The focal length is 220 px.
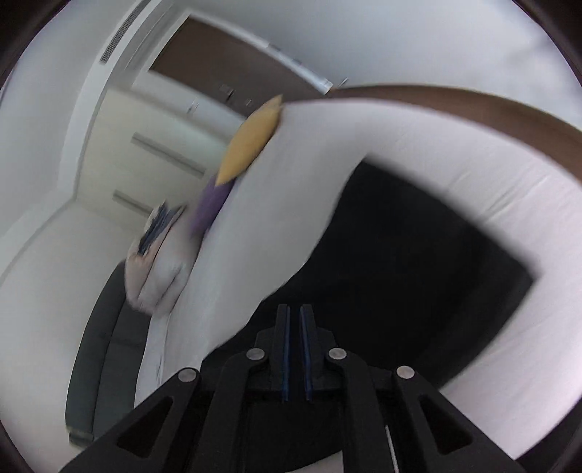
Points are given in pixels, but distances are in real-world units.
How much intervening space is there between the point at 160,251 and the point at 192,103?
1.767m

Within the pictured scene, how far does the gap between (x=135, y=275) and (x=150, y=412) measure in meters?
1.061

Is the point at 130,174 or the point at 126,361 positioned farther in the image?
the point at 130,174

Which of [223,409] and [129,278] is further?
[129,278]

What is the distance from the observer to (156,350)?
898 millimetres

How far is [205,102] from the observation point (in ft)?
5.842

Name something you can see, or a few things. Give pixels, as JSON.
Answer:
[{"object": "dark slab", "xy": [418, 262]}]

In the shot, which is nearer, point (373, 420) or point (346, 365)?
point (373, 420)

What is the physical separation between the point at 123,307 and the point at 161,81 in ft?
7.008

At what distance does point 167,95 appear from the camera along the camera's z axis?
1595 millimetres

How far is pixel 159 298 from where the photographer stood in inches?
37.03

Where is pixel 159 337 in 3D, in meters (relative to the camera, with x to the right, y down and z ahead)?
(-0.685, 0.463, 0.964)

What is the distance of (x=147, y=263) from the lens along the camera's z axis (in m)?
0.851

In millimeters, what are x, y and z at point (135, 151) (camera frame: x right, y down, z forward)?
(-1464, -935, 1593)

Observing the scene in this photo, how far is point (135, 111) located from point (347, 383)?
2374 mm

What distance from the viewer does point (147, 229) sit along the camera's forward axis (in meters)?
0.942

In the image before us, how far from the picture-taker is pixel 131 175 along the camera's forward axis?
5.590 ft

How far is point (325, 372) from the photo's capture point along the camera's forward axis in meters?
0.063
